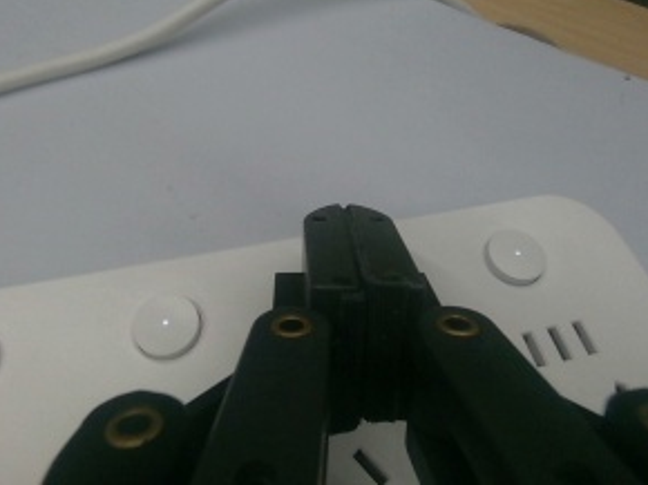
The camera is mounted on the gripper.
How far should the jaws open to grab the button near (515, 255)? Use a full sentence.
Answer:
The true width of the button near (515, 255) is 1.4 cm.
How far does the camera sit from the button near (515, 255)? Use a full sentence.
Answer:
The button near (515, 255) appears at a camera distance of 11.7 cm.
